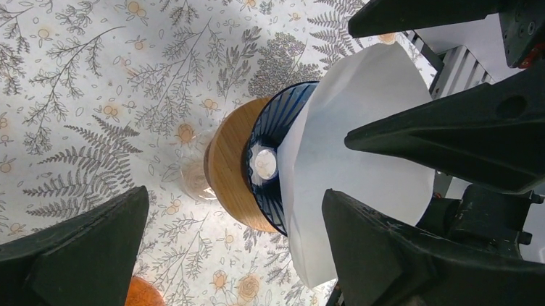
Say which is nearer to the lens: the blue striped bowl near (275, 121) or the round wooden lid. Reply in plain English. The nearer one is the blue striped bowl.
